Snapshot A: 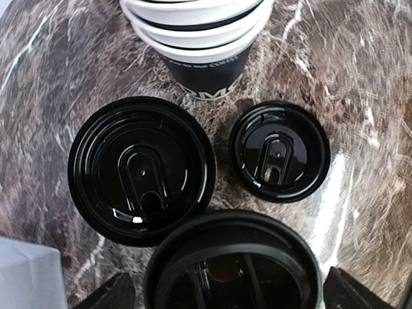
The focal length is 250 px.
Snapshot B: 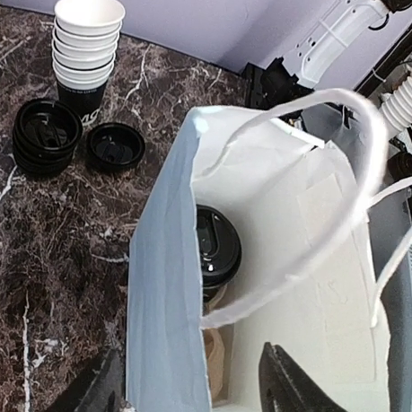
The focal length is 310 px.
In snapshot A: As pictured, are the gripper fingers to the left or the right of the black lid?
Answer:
left
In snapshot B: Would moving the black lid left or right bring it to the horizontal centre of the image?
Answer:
right
